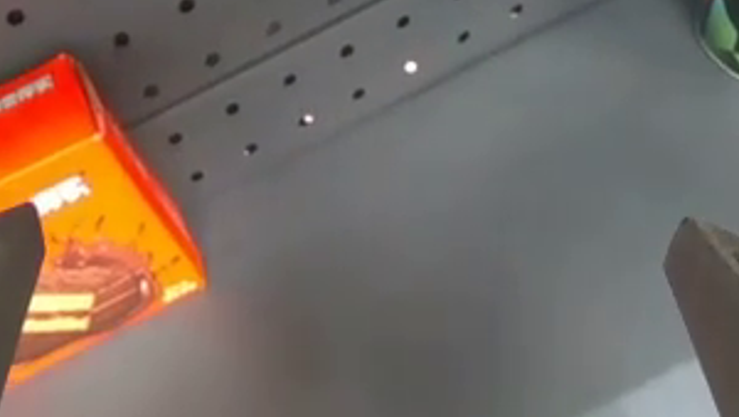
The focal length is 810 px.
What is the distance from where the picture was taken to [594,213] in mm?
312

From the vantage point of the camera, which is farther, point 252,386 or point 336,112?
point 336,112

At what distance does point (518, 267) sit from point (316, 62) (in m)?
0.109

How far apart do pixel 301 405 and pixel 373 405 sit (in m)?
0.026

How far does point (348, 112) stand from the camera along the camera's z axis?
0.343 metres

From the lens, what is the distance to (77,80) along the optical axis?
247 millimetres

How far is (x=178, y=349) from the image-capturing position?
30.3 centimetres

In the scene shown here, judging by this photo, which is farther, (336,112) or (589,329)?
(336,112)

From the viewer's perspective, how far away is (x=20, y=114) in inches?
9.47

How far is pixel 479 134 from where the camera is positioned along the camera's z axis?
1.112 ft

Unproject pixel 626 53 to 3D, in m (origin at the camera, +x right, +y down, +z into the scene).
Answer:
(0.105, -0.063, 0.350)

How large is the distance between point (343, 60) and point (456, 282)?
97 millimetres

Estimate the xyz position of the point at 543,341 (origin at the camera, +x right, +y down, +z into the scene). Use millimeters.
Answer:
(60, 47, 286)

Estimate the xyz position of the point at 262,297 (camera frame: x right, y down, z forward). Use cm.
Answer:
(-4.2, 3.5, 31.1)

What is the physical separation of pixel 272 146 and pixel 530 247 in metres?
0.112

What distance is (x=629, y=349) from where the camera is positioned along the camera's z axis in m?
0.281

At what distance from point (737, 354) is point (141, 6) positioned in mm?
215

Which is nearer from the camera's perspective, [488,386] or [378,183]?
[488,386]

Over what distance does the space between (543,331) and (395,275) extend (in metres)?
0.058

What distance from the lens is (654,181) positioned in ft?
1.037

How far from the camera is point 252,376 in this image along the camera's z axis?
0.293 meters
